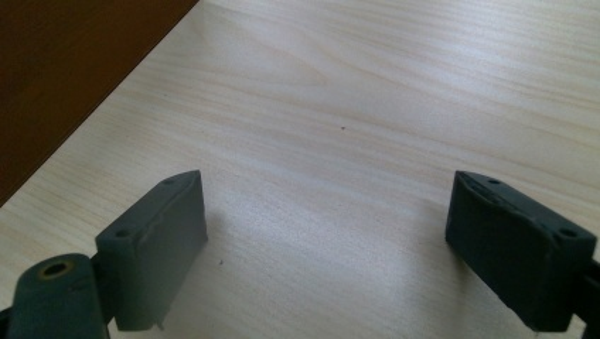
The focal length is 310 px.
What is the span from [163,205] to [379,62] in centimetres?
11.5

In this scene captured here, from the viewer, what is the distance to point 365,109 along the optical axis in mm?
129

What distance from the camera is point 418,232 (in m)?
0.104

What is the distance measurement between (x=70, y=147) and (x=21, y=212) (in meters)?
0.029

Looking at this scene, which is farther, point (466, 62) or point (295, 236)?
point (466, 62)

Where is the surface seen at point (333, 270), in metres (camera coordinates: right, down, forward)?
(0.011, 0.033, 0.099)

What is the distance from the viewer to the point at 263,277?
0.098m

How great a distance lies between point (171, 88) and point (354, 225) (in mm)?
99

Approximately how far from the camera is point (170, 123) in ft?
0.421

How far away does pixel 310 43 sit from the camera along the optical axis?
14.9 centimetres

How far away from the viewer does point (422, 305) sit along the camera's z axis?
0.307 feet

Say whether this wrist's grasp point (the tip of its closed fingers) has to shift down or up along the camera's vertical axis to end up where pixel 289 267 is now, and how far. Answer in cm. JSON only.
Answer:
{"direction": "down", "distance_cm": 2.5}

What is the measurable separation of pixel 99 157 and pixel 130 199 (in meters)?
0.025

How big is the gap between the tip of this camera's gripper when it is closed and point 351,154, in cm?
1.8

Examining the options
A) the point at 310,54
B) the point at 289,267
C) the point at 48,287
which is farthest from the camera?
the point at 310,54

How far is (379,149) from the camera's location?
120 mm

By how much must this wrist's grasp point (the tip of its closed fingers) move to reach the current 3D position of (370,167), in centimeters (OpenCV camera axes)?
(1.8, -0.7, 0.4)

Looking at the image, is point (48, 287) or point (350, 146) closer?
point (48, 287)

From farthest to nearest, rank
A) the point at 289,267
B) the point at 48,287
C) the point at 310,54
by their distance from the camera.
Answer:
the point at 310,54 → the point at 289,267 → the point at 48,287

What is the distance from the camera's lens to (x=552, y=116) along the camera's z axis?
0.415 ft

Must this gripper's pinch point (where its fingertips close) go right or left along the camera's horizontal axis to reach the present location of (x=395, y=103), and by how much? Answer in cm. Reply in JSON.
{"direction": "right", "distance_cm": 3.2}

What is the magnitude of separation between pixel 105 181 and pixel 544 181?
16.5 centimetres

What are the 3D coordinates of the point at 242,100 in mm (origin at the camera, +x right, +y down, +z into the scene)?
(-24, -29, 133)

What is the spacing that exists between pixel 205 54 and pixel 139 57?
0.032 meters

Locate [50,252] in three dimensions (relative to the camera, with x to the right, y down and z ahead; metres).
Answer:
(-0.087, 0.029, 0.106)

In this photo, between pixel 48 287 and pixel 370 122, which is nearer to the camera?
pixel 48 287

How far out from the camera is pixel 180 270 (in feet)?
0.252
